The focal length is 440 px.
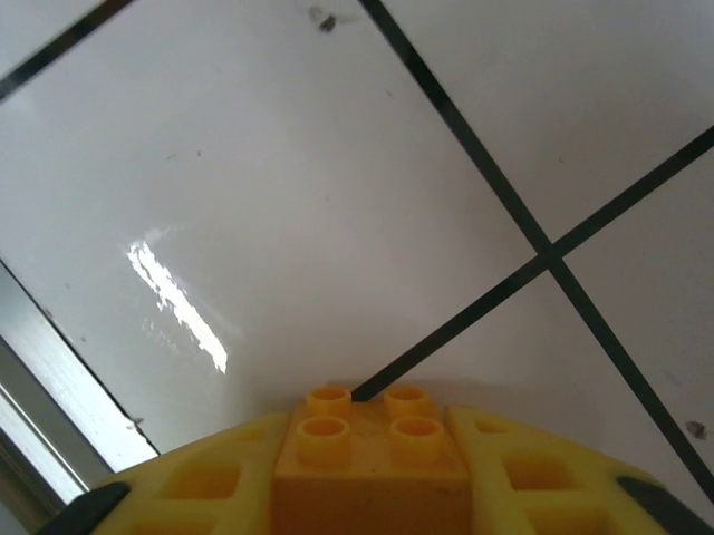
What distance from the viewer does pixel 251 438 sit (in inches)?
3.08

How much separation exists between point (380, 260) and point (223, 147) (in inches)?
1.65

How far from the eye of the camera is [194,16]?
93mm

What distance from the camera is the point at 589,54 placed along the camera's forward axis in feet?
0.314

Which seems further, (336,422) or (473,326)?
(473,326)

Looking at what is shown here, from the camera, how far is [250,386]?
0.099 meters

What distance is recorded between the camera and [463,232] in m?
0.098

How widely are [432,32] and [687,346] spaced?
9.2 cm

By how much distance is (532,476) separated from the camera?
0.229 ft

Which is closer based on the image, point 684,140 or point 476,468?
point 476,468

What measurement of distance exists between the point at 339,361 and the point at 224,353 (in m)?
0.026

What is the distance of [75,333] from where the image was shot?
0.097 metres

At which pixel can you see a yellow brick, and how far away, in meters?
(372, 446), 0.078 meters

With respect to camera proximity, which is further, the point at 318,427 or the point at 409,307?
the point at 409,307

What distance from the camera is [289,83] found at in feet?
0.310

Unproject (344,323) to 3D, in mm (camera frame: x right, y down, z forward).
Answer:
(-3, 12, 99)

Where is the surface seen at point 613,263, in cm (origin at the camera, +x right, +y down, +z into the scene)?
(5.8, -0.2, 10.0)

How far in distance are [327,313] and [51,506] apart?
0.254 feet
